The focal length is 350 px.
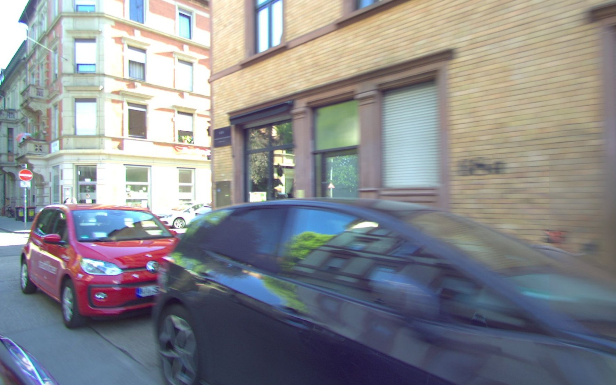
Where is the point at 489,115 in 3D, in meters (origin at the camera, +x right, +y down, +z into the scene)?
(2.70, -1.12, 5.18)

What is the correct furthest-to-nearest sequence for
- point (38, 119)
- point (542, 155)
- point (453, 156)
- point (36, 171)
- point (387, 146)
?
1. point (38, 119)
2. point (36, 171)
3. point (387, 146)
4. point (453, 156)
5. point (542, 155)

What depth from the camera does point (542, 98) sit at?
4722mm

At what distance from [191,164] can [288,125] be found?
14.5m

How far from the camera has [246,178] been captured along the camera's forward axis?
926cm

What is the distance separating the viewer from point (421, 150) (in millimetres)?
6045

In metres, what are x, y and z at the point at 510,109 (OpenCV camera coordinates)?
(2.90, -1.15, 4.97)

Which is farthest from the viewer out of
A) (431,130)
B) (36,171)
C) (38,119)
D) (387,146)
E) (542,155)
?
(38,119)

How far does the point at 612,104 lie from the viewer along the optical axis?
4.23 m

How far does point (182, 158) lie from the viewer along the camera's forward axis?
23.0 metres

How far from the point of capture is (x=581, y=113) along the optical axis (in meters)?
4.45

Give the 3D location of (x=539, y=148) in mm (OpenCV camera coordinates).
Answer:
(3169, -583, 4762)

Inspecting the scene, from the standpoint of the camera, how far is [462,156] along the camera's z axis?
5.38m

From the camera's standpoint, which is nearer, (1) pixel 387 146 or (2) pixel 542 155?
(2) pixel 542 155

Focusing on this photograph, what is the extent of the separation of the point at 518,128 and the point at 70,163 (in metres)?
22.4

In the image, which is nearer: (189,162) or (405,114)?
(405,114)

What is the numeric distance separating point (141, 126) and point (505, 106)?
25.5m

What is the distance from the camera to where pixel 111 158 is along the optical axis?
66.5 feet

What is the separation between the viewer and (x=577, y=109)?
446 centimetres

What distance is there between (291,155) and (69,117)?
1831cm

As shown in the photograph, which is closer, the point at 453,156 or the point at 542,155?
the point at 542,155

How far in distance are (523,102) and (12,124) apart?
3695cm

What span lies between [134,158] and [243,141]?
14747 millimetres
